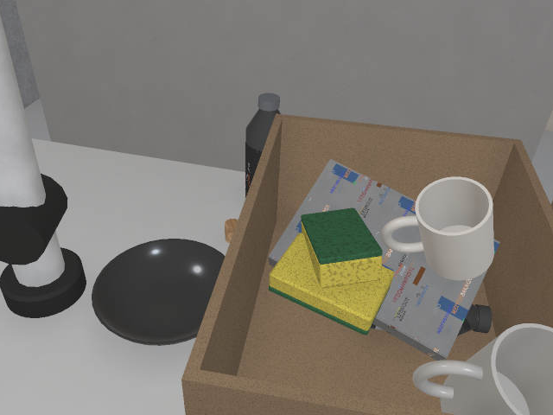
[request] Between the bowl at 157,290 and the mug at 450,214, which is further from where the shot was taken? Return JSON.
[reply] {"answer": "bowl"}
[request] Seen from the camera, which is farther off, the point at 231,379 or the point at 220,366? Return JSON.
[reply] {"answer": "point at 220,366"}
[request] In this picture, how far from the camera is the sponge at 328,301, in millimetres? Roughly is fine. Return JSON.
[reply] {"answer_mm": 462}
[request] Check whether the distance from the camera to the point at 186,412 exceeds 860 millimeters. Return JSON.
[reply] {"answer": false}
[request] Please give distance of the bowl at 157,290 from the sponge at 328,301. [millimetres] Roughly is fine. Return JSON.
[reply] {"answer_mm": 253}
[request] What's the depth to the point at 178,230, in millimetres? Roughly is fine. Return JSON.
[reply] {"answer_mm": 725}
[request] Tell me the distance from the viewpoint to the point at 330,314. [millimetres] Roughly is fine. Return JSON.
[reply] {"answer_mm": 471}
